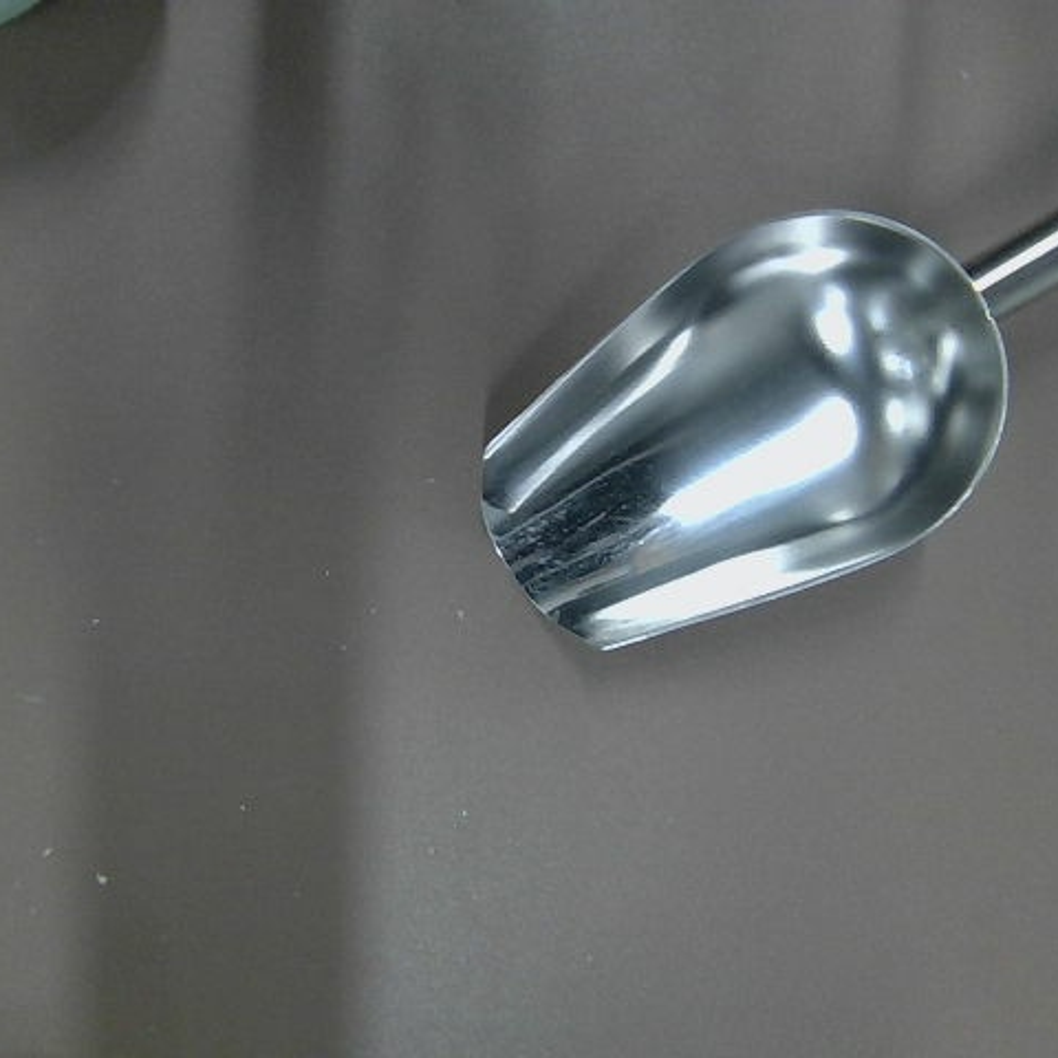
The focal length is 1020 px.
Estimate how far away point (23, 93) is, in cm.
31.1
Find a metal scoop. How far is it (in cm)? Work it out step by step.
Pixel: (790, 413)
Edges: (791, 219), (900, 548)
Span in pixels = √((900 − 791)² + (548 − 219)²) = 347 px
Real span ≈ 9.3 cm
Depth = focal length × real span / span in pixels = 1020 × 9.3 / 347 = 27.3 cm
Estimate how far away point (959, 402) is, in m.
0.27
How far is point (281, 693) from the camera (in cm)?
31.9
